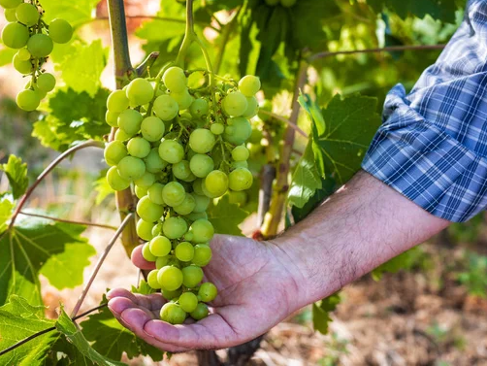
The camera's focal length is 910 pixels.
**Question:** I need to know: is the bunch of green grapes at [179, 173] over 1000 millimeters from the camera? Reply YES or NO.
**Answer:** NO

**Question:** is pixel [126, 309] further away than 530 millimeters from cam
Reply YES or NO.
**Answer:** YES

**Question:** distance camera pixel [161, 141]
Give it in mm.
**Answer:** 720

**Question:** What is the distance between the camera and pixel [10, 249]? Give it in mm.
**Answer:** 906

**Question:** So how far away from us is pixel [456, 208] in this picture? Give it in mm.
**Answer:** 864

**Question:** How far would I have to move to get from pixel [161, 141] to the bunch of green grapes at [179, 173] in a straight line? Give it in mm.
**Answer:** 30

